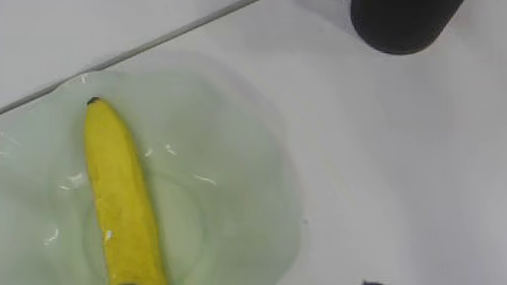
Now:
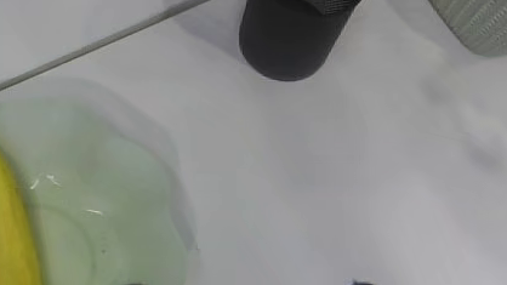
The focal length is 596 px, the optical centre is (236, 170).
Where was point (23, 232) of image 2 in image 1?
[143, 197]
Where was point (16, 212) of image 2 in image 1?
[136, 178]
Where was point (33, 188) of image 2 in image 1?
[148, 156]
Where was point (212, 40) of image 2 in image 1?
[323, 13]
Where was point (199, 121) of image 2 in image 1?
[308, 95]
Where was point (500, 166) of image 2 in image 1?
out of view
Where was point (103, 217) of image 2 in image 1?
[215, 187]
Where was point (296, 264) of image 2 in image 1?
[406, 242]
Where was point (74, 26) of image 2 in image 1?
out of view
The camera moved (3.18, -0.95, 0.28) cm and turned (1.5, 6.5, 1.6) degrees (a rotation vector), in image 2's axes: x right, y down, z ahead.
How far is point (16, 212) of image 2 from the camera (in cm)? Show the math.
Same point in image 1: (136, 178)
Lens distortion: small
Without the rotation = (136, 178) rotated by (-1.5, -6.5, -1.6) degrees = (65, 198)
Parallax in x = 65 − 16 = 49 px
Pixels from centre = 65 − 236 = -171 px
Depth = (focal length × move right − pixels from centre × move ahead) ÷ parallax = (596 × 3.18 − (-171) × 0.28) ÷ 49 = (1895.28 − (-47.88)) ÷ 49 = 1943.16 ÷ 49 = 39.7 cm
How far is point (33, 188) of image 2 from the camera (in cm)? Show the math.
Same point in image 1: (148, 156)
Lens distortion: small
Without the rotation = (148, 156) rotated by (-1.5, -6.5, -1.6) degrees = (77, 175)
Parallax in x = 77 − 33 = 44 px
Pixels from centre = 77 − 236 = -159 px
Depth = (focal length × move right − pixels from centre × move ahead) ÷ parallax = (596 × 3.18 − (-159) × 0.28) ÷ 44 = (1895.28 − (-44.52)) ÷ 44 = 1939.8 ÷ 44 = 44.1 cm
